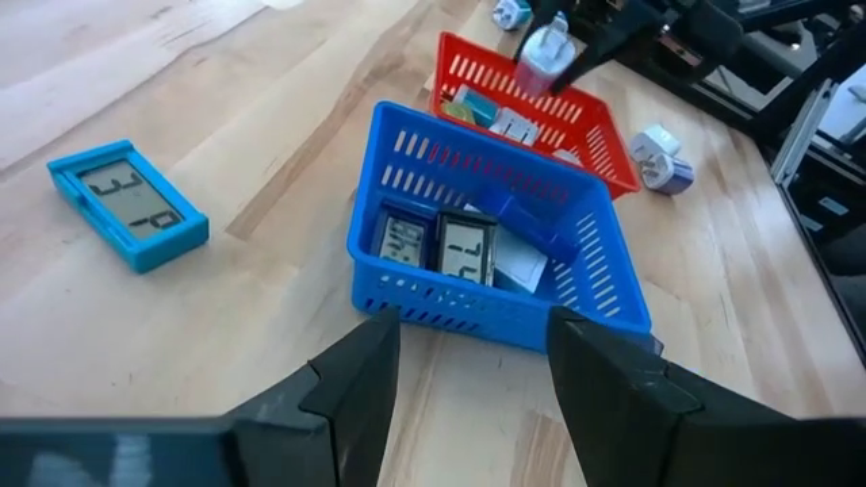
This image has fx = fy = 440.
How should I move — left/right, up/down — so the gripper aims at the blue basket at (430, 161)? Answer in a sentence. Relative to where the gripper currently aims, the blue basket at (430, 161) lies 1.4 centimeters to the left and 1.3 centimeters up.
Euclidean distance, fingertips → the small display at (127, 195)? Answer in a sentence. The small display at (127, 195) sits 18.2 centimeters from the gripper's fingertips.
gripper pushed 8 centimeters where it points... still short of the blue basket at (430, 161)? (yes/no) Yes.
